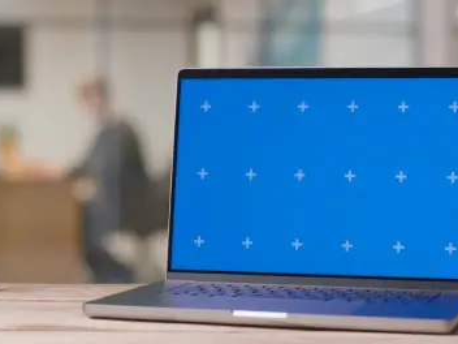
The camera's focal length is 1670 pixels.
depth of the laptop located at (322, 201)
Answer:
approximately 174 centimetres
From the viewpoint of this shot, is the screen bezel under 71 centimetres away? Answer yes or no.
Answer:
no
Is the laptop keyboard out past 100 centimetres from the camera? Answer yes or no.
Answer:
yes
Does the laptop base appear closer to the camera than point (184, 89) in this picture? Answer yes or no.
Answer:
yes
